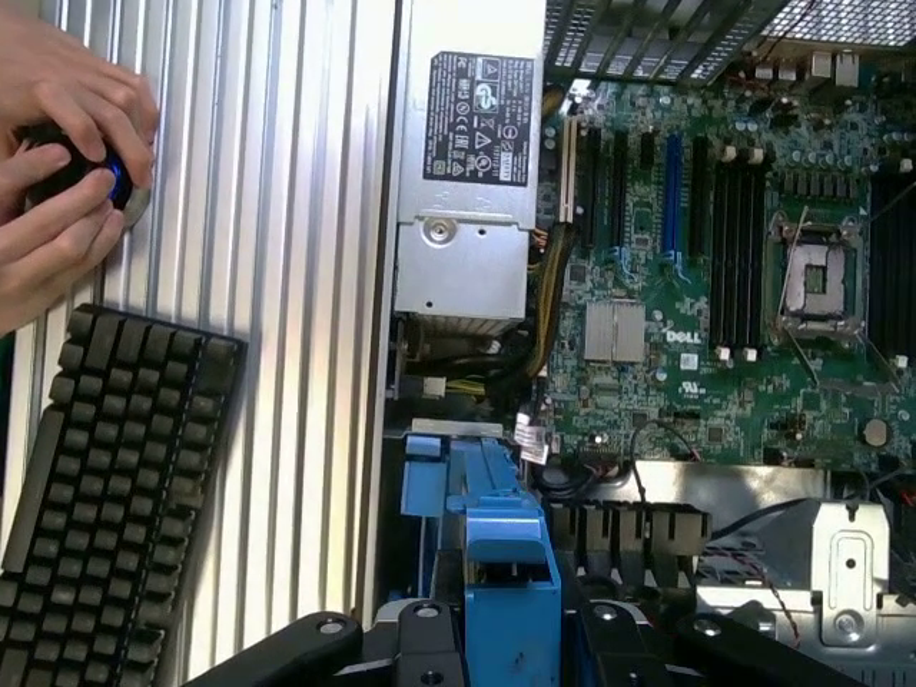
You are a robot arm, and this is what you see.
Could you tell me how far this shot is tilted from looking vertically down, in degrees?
3
